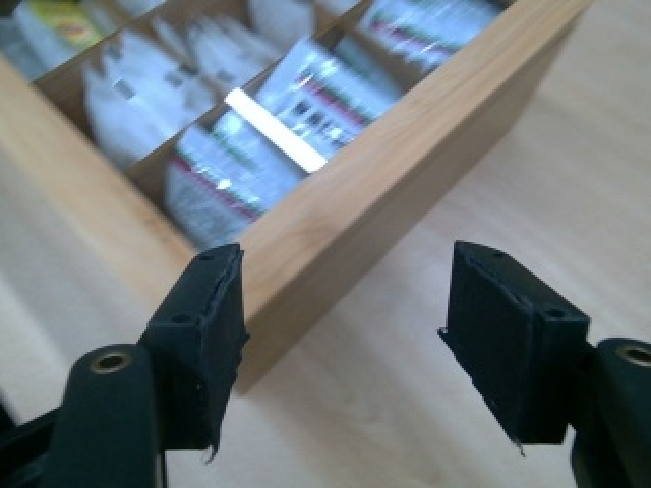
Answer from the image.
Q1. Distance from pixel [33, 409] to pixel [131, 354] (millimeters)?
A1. Pixel [131, 354] and pixel [33, 409] are 183mm apart.

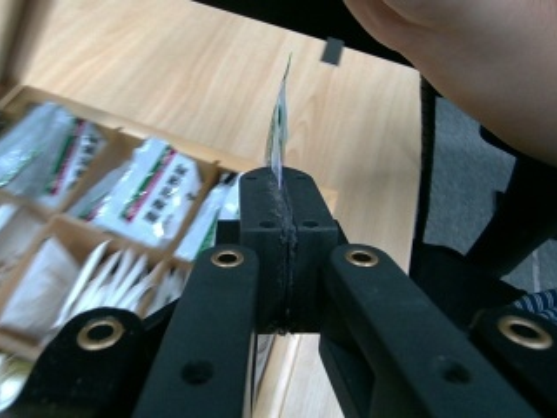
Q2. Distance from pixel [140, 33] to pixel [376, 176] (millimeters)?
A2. Pixel [376, 176] and pixel [140, 33] are 300mm apart.

